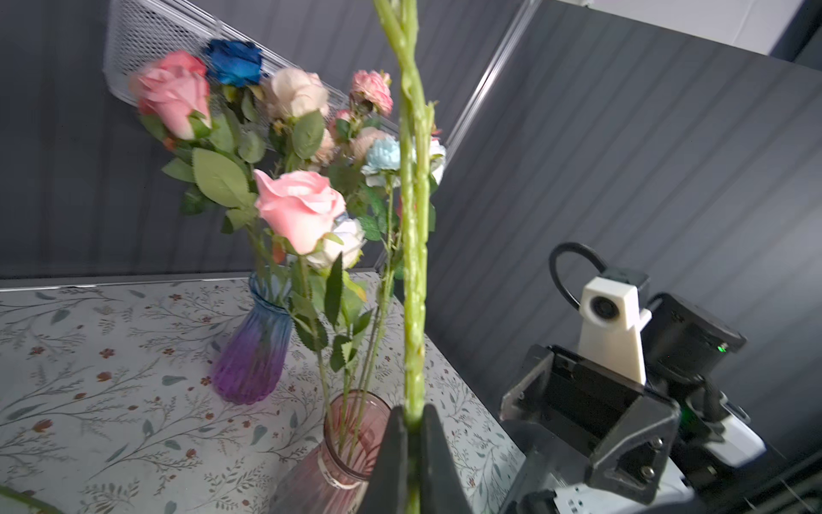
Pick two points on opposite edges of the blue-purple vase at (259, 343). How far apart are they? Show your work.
True size ≈ 8.6 cm
Edge pixels: (233, 334), (286, 354)
Apparent size = √((286 − 233)² + (354 − 334)²) = 57 px
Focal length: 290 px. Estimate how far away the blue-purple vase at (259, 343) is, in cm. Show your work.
Distance from the camera = focal length × true size ÷ apparent size = 290 × 8.6 ÷ 57 = 43.8 cm
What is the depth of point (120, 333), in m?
0.477
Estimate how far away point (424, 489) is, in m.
0.065
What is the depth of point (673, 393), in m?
0.288
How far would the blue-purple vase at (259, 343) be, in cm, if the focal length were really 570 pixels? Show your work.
Distance from the camera = focal length × true size ÷ apparent size = 570 × 8.6 ÷ 57 = 86.0 cm
